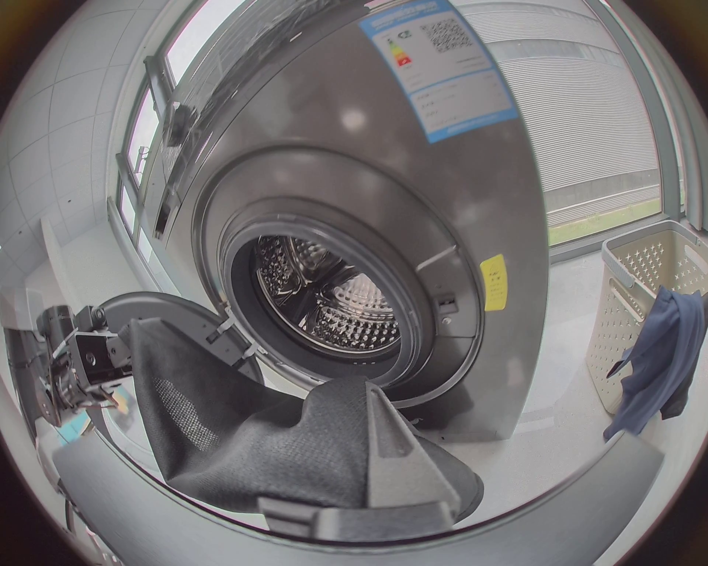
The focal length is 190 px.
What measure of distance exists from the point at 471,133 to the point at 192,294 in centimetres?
52.1

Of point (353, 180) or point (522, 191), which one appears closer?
point (522, 191)

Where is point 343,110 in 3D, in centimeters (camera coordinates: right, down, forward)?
(-0.8, -11.7, 10.3)

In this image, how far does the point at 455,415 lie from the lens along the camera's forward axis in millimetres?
259

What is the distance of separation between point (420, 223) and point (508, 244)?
0.227ft

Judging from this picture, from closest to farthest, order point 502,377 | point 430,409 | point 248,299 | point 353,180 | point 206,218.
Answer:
point 353,180
point 502,377
point 206,218
point 430,409
point 248,299

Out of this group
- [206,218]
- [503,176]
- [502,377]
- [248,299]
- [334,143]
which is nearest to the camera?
[503,176]

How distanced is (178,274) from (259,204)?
0.321 metres

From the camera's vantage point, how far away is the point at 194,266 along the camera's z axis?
0.286 m

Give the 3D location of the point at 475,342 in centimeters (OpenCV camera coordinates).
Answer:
(12.9, 6.5, 18.0)

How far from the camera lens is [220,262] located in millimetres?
257

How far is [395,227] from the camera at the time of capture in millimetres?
153

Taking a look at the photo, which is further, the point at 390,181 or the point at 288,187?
the point at 288,187

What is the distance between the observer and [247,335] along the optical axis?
1.208ft

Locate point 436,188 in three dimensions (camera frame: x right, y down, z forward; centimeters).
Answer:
(5.5, -6.4, 11.7)

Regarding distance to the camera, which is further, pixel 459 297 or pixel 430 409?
pixel 430 409

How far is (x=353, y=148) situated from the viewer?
0.118 metres

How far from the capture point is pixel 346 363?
1.240ft

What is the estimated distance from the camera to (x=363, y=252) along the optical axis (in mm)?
172

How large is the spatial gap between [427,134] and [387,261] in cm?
10.7

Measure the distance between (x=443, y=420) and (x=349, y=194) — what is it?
38.3 centimetres

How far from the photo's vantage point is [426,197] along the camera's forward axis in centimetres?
12.4

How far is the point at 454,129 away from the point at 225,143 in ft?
0.660
